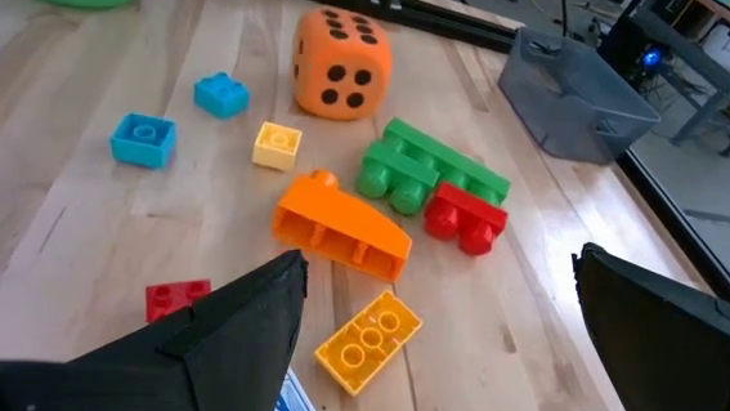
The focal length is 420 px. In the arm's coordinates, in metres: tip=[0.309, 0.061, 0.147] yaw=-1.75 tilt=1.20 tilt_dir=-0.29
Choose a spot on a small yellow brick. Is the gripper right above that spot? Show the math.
Small yellow brick: at (278, 138)
Spot straight below the gripper: below the picture
Offset right in the picture ≈ -0.083 m
Offset up in the picture ≈ 0.214 m
Picture right, in the arm's axes = (cos(yaw), sin(yaw)) = (cos(-1.75), sin(-1.75)) = (-0.178, -0.984)
Picture up, in the arm's axes = (-sin(yaw), cos(yaw)) = (0.984, -0.178)
Move = offset right × picture right + offset up × picture up = -0.083 × (-0.178, -0.984) + 0.214 × (0.984, -0.178) = (0.225, 0.044) m
New position = tip + move = (0.309, 0.061) + (0.225, 0.044) = (0.534, 0.105) m
Length of the move = √(0.225² + 0.044²) = 0.229 m
Lined up (within 0.02 m)? 0.229 ≥ 0.02, so no
